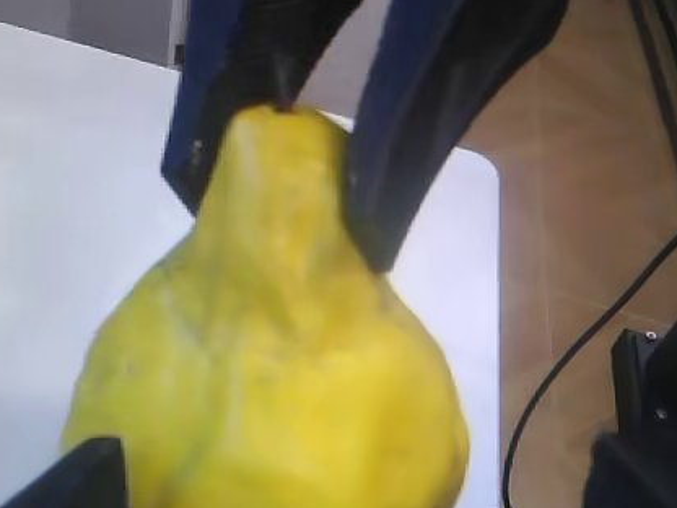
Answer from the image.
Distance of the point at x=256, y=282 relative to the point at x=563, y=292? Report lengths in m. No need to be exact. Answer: 1.59m
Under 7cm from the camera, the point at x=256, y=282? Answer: nope
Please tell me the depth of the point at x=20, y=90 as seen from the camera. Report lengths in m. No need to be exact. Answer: 0.65m
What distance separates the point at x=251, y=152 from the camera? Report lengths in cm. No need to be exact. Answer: 13cm
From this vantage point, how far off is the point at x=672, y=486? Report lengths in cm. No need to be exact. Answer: 10cm
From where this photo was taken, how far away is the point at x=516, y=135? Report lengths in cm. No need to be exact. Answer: 201cm
